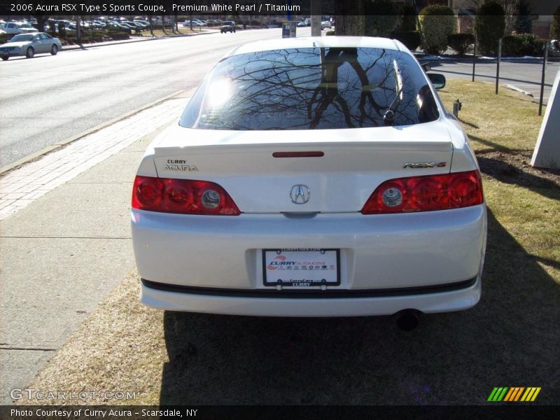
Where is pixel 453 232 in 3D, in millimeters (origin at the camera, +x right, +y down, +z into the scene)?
(855, 112, 2904)

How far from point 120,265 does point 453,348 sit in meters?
2.60

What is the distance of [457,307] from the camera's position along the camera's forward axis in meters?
3.03

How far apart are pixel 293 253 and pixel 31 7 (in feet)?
225

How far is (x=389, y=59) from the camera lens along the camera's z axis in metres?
4.14

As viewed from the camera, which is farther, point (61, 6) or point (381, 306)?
point (61, 6)

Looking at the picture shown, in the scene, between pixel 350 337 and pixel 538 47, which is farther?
pixel 538 47

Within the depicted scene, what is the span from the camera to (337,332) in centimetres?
360

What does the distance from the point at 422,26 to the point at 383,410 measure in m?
31.8

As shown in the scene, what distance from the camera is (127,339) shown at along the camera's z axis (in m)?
3.52

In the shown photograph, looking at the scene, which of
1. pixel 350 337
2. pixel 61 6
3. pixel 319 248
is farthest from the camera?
pixel 61 6

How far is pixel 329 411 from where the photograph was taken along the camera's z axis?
2869mm

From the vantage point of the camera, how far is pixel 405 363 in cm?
325

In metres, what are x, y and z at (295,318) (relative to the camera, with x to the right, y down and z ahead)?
(0.10, 0.69, 3.71)

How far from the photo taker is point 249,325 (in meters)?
3.70

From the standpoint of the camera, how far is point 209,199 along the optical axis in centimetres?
300

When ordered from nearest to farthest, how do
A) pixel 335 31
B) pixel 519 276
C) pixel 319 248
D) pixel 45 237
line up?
pixel 319 248 < pixel 519 276 < pixel 45 237 < pixel 335 31

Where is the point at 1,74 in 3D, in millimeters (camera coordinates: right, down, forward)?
(-11090, -5385, 23406)

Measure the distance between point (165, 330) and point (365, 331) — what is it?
4.05 ft

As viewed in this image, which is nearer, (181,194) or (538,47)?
(181,194)

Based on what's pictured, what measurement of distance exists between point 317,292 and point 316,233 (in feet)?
1.04

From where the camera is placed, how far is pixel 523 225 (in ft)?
16.9

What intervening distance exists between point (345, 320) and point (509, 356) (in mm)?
987
